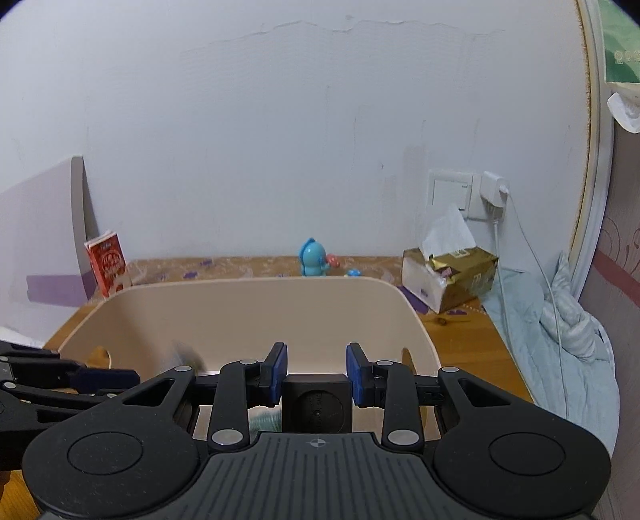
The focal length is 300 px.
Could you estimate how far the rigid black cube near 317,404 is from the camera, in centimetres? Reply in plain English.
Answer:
The estimated depth of the rigid black cube near 317,404 from the camera is 10.6 cm.
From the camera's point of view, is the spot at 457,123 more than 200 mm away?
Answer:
Yes
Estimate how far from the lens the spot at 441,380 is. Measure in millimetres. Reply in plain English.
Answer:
The z-distance from the camera to the spot at 441,380 is 85 mm.
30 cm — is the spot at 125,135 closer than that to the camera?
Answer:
No
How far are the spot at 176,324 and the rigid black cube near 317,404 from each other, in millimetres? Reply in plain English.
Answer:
The spot at 176,324 and the rigid black cube near 317,404 sit about 243 mm from each other.
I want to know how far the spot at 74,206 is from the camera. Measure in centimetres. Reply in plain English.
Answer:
The range from the camera to the spot at 74,206 is 52.1 cm.
